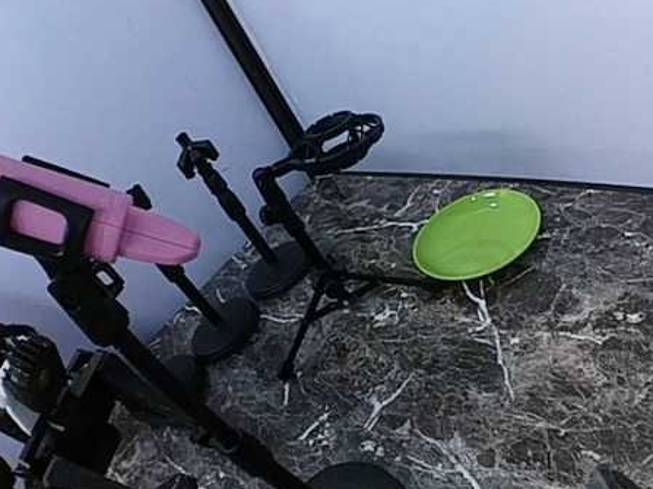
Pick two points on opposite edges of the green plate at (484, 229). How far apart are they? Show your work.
True size ≈ 15.1 cm
Opposite edges: (416, 265), (536, 205)
Apparent size = √((536 - 416)² + (265 - 205)²) = 134 px
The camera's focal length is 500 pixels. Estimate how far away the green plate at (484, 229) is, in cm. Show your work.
Depth = focal length · true size / apparent size = 500 · 15.1 / 134 = 56.3 cm
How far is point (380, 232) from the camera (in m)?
0.68
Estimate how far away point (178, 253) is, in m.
0.21
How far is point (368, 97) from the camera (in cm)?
74.2
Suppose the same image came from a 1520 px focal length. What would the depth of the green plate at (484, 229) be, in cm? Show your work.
Depth = focal length · true size / apparent size = 1520 · 15.1 / 134 = 171.3 cm
